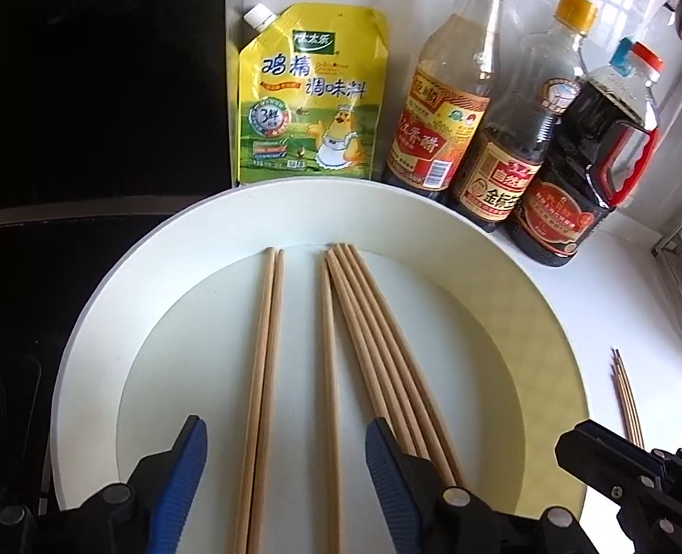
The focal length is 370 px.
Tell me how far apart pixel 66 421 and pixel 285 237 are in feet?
0.594

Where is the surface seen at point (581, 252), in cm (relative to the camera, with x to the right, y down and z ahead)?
(30.7, -4.3, 39.8)

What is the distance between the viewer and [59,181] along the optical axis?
25.5 centimetres

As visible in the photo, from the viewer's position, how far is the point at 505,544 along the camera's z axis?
61mm

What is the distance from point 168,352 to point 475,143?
30.2 cm

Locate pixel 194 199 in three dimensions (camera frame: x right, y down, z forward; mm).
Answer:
(-124, -71, 300)

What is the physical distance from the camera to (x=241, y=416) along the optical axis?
18.9 centimetres

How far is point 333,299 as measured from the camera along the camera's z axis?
24.5 centimetres

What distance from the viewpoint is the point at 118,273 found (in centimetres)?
16.6

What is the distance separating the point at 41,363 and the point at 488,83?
396mm

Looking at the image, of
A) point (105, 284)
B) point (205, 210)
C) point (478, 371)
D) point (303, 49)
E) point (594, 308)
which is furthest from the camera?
point (594, 308)

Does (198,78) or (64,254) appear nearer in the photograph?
(198,78)

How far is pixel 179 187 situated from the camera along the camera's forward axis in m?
0.288

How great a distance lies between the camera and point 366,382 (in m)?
0.213

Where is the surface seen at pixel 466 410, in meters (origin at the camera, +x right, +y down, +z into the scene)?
(0.084, 0.083, 0.219)

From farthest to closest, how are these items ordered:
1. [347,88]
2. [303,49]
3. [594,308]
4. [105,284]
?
[594,308] → [347,88] → [303,49] → [105,284]

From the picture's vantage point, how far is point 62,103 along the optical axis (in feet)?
0.651

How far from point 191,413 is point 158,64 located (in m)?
0.228

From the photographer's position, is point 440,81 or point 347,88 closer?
point 440,81

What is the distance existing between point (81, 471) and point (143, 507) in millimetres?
98

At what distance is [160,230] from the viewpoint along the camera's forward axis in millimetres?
184

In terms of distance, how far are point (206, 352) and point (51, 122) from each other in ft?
0.748

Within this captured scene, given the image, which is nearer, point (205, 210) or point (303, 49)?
point (205, 210)
